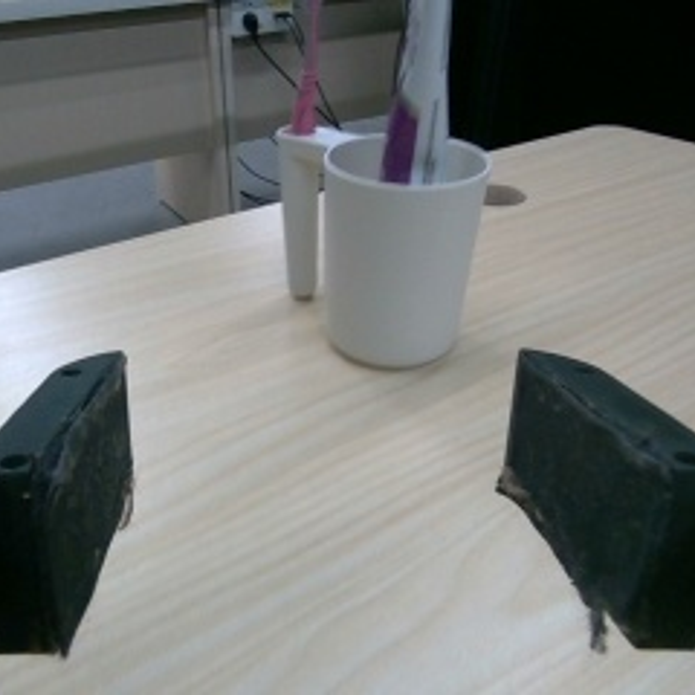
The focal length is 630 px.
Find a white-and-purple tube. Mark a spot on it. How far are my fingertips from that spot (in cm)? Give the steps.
Where the fingertips would meet: at (324, 389), depth ≈ 11.4 cm
White-and-purple tube: at (418, 131), depth ≈ 25.8 cm
Ahead = object depth - fingertip depth = 25.8 - 11.4 = 14.4 cm
Right of the fingertips ≈ 5.1 cm
Down from the fingertips ≈ -9.7 cm
Distance = sqrt(ahead^2 + right^2 + down^2) = sqrt(14.4^2 + 5.1^2 + (-9.7)^2) = 18.1 cm
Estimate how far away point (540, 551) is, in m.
0.22
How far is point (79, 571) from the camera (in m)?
0.08
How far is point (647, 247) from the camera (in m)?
0.42
